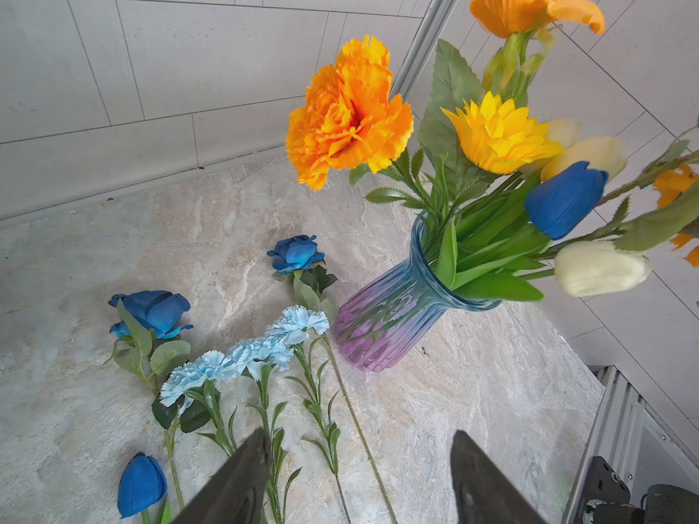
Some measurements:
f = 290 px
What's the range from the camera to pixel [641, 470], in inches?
18.5 in
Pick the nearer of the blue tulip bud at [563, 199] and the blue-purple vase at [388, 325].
the blue tulip bud
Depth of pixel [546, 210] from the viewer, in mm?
177 mm
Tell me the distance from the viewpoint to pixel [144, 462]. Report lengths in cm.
26.5 cm
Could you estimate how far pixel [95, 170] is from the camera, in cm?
39.6 cm
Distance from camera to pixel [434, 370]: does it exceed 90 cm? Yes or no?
no
